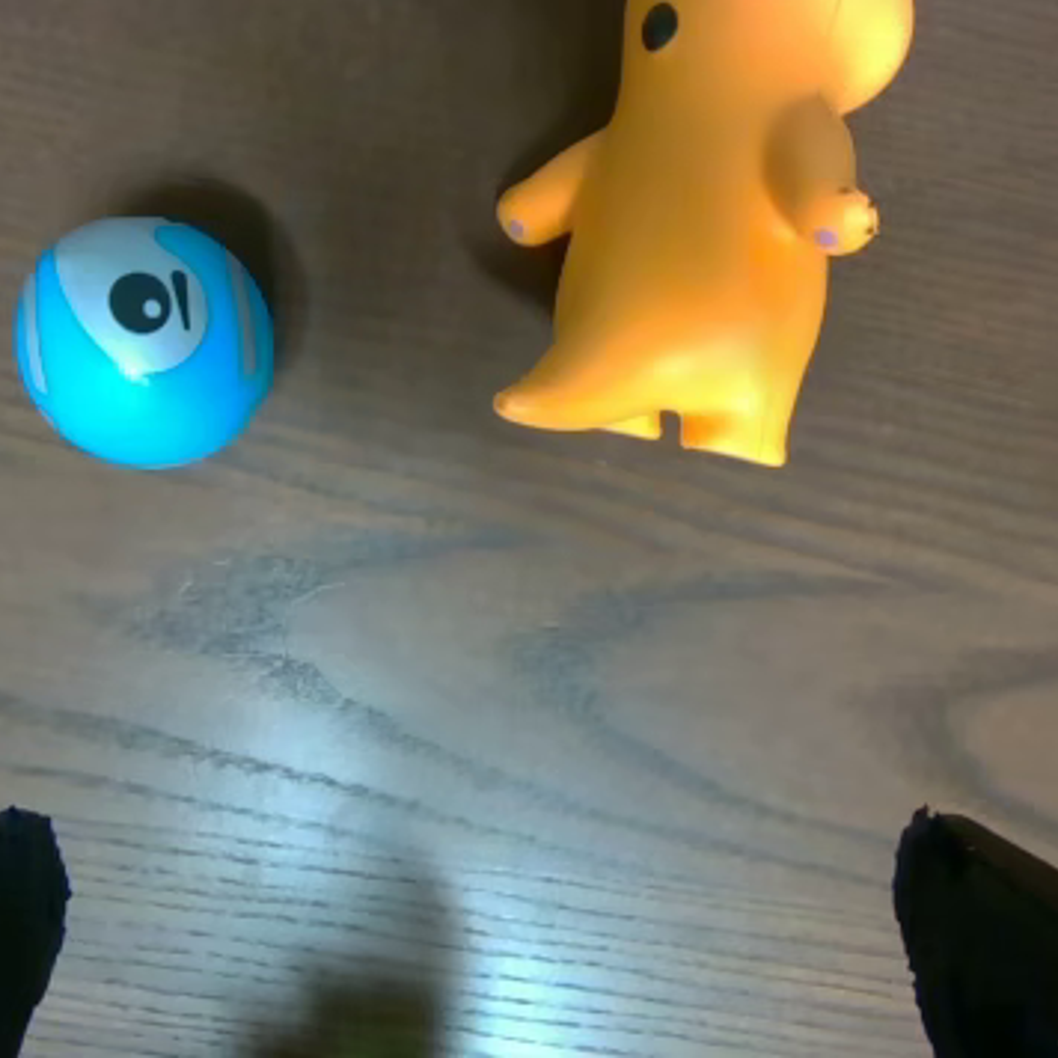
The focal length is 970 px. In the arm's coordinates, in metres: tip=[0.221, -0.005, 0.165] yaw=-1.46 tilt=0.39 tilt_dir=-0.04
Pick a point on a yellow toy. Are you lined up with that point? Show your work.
Yellow toy: at (705, 200)
Going straight down, the gripper lands at: (427, 601)
Offset right in the image: about 0.057 m
Offset up in the image: about 0.095 m
Image right, in the arm's axes = (cos(yaw), sin(yaw)) = (cos(-1.46), sin(-1.46)) = (0.111, -0.994)
Image up, in the arm's axes = (-sin(yaw), cos(yaw)) = (0.994, 0.111)
Move = offset right * image right + offset up * image up = 0.057 * (0.111, -0.994) + 0.095 * (0.994, 0.111) = (0.101, -0.046) m
Target = tip + move = (0.221, -0.005) + (0.101, -0.046) = (0.322, -0.051) m
Length of the move = sqrt(0.101^2 + (-0.046)^2) = 0.111 m
Lined up (within 0.02 m)? 0.111 >= 0.02, so no
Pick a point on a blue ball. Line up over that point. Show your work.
Blue ball: at (144, 319)
Going straight down, the gripper lands at: (427, 601)
Offset right in the image: about -0.063 m
Offset up in the image: about 0.068 m
Image right, in the arm's axes = (cos(yaw), sin(yaw)) = (cos(-1.46), sin(-1.46)) = (0.111, -0.994)
Image up, in the arm's axes = (-sin(yaw), cos(yaw)) = (0.994, 0.111)
Move = offset right * image right + offset up * image up = -0.063 * (0.111, -0.994) + 0.068 * (0.994, 0.111) = (0.061, 0.070) m
Target = tip + move = (0.221, -0.005) + (0.061, 0.070) = (0.282, 0.065) m
Length of the move = sqrt(0.061^2 + 0.070^2) = 0.093 m
Lined up already (within 0.02 m)? 0.093 >= 0.02, so no
